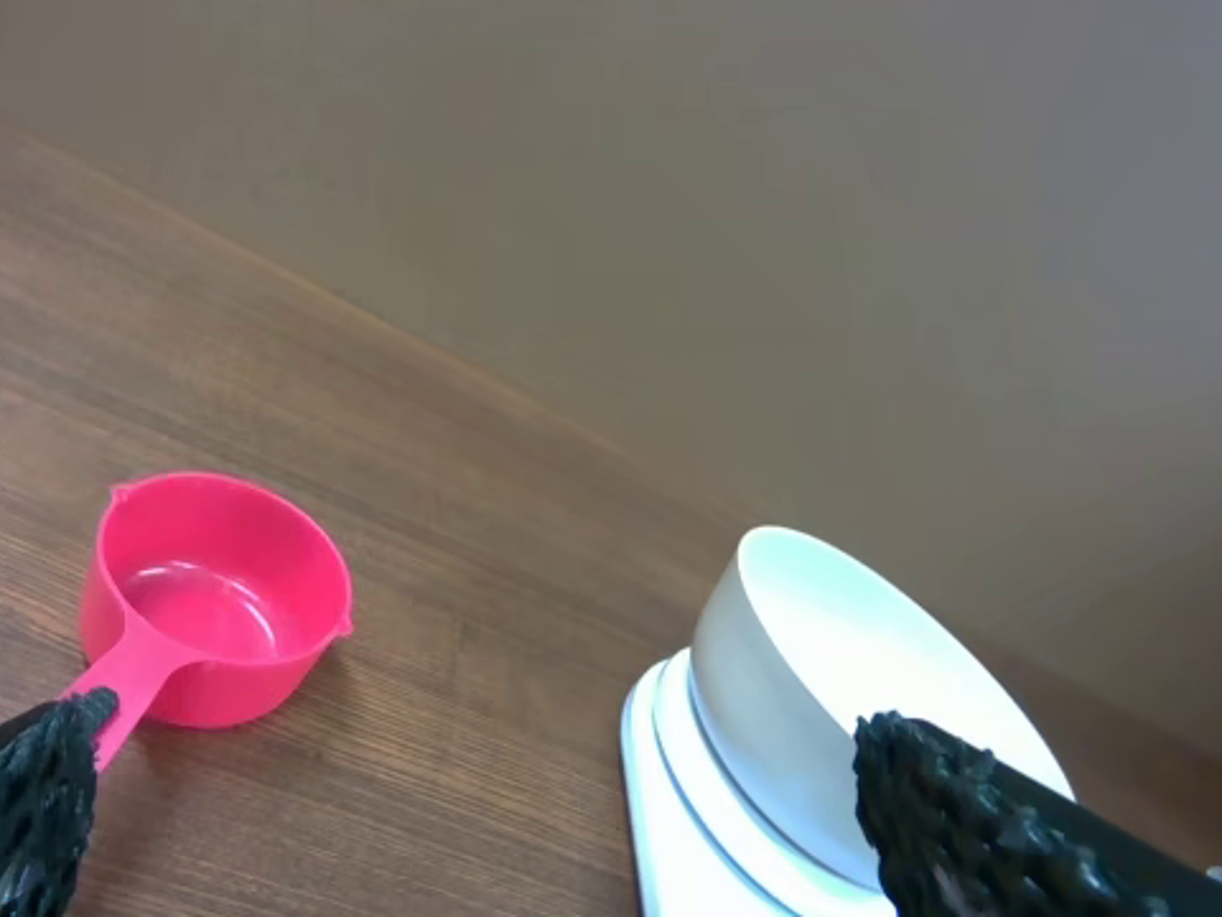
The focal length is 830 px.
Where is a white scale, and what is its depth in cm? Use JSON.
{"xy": [716, 862], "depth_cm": 31.6}
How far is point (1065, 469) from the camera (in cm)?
66.3
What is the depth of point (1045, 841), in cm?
6.8
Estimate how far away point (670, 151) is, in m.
0.547
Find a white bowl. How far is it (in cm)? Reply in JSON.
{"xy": [841, 661], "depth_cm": 42.0}
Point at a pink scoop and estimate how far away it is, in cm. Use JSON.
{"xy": [220, 584], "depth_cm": 32.4}
